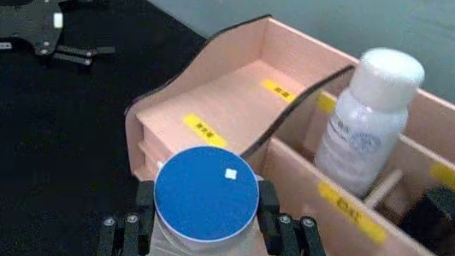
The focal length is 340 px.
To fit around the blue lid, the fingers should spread 1.8 inches.
